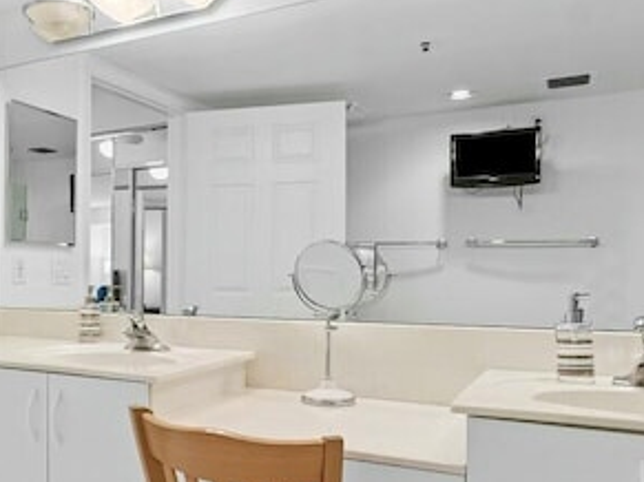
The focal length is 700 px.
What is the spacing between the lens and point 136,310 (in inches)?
92.7

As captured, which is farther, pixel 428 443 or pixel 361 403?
pixel 361 403

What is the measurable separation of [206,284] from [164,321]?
0.20m

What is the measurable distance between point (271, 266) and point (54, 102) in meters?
1.06

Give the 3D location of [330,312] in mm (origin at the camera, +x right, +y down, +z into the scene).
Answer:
(15, 210, 2061)

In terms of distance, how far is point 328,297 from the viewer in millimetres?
2073

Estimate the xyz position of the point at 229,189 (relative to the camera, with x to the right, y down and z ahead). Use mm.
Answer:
(-302, -163, 2239)

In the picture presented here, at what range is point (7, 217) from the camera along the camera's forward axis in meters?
2.53

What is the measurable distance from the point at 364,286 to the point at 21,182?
4.54 feet

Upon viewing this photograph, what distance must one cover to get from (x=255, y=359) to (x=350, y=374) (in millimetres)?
297

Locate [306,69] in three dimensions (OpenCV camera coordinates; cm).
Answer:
(-6, -50, 215)

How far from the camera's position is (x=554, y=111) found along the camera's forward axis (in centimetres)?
194

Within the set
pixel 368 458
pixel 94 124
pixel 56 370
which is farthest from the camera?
pixel 94 124

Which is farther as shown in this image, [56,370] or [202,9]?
[202,9]

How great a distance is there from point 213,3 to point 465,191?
959 mm

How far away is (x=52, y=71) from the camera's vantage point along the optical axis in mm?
2483

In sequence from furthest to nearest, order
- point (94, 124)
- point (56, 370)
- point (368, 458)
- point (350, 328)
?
point (94, 124), point (350, 328), point (56, 370), point (368, 458)

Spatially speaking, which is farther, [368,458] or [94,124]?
[94,124]

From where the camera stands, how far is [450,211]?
6.62 feet

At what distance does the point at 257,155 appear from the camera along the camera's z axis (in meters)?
2.21

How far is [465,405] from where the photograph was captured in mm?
1330

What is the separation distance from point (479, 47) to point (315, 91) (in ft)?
1.48

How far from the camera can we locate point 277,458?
3.89 feet
